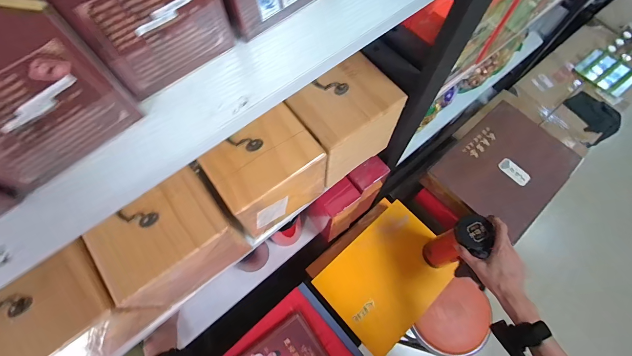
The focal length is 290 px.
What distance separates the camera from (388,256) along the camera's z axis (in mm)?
835

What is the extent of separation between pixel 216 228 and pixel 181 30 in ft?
0.774

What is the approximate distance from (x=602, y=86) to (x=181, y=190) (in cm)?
171.6

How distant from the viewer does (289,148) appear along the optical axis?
16.64 inches

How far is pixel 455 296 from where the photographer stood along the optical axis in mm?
1034

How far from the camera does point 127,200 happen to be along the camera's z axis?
216 millimetres

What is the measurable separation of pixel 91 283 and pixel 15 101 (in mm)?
279

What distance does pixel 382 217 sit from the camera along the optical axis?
868mm

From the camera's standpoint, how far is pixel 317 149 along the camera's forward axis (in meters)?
0.423

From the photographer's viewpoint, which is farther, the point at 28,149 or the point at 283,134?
the point at 283,134

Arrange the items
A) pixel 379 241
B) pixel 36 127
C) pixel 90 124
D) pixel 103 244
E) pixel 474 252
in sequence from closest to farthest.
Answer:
pixel 36 127, pixel 90 124, pixel 103 244, pixel 474 252, pixel 379 241

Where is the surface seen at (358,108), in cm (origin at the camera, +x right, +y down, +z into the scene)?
(6.4, -10.5, 44.6)

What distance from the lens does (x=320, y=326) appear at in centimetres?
74.8

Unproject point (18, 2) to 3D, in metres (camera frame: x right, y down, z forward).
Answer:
(-0.134, -0.079, 0.133)

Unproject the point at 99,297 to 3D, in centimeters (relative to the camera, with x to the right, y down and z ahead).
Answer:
(-25.4, 14.0, 34.6)

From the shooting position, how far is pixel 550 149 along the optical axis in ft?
2.767

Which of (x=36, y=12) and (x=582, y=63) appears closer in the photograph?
(x=36, y=12)

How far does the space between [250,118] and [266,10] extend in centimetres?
9.2

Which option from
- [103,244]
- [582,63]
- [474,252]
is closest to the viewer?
[103,244]

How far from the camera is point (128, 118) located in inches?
8.39

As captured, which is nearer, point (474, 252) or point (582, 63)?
point (474, 252)

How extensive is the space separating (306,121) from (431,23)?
0.859 ft

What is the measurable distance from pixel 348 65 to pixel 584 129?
1274 mm
